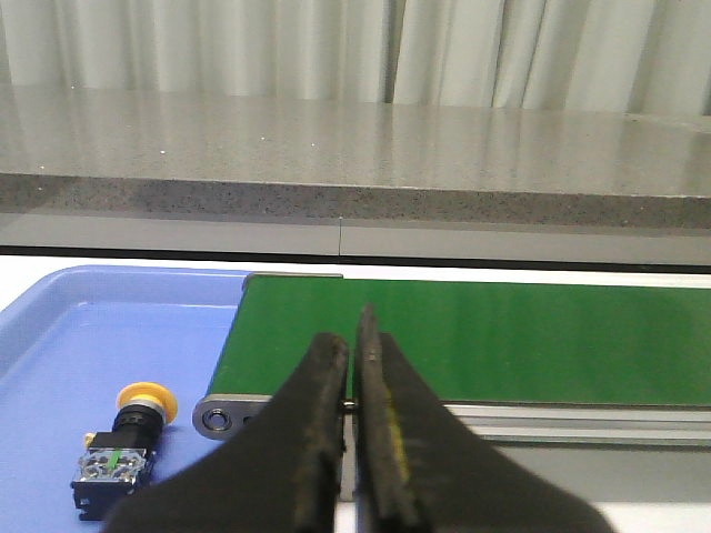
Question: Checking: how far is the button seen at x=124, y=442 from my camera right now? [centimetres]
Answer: 32.1

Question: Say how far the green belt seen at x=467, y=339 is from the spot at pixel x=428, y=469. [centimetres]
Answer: 31.0

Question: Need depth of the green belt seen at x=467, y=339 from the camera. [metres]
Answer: 0.368

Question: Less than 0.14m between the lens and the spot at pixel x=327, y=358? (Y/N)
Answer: Y.

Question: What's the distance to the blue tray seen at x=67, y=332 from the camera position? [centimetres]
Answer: 47.4

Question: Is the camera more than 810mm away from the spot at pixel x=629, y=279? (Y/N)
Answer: N.

